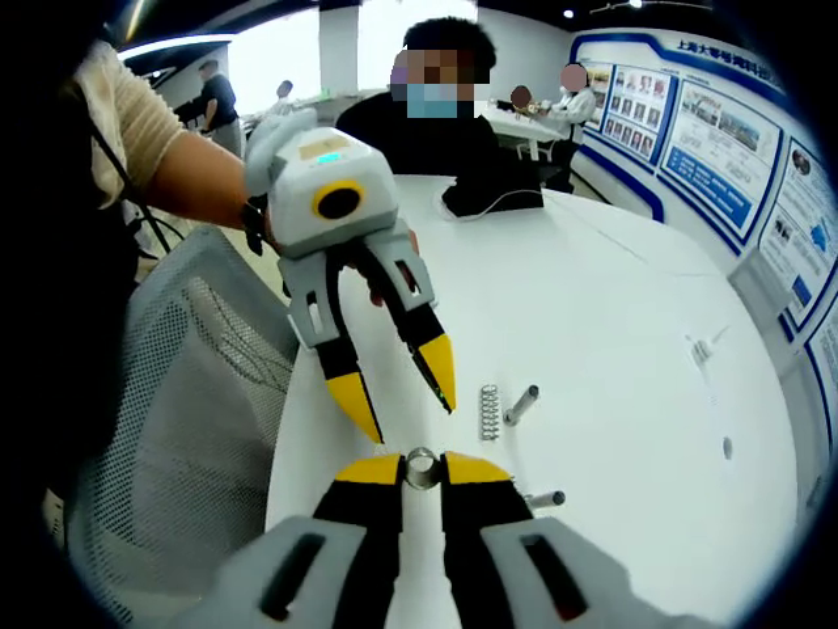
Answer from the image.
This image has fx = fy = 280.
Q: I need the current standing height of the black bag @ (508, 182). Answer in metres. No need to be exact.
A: I'd say 0.10 metres.
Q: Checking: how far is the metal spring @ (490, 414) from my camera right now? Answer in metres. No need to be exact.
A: Maybe 0.24 metres.
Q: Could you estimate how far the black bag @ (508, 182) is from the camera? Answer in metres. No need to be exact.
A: That's 0.47 metres.
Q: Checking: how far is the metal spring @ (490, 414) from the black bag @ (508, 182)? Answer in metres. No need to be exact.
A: That's roughly 0.43 metres.
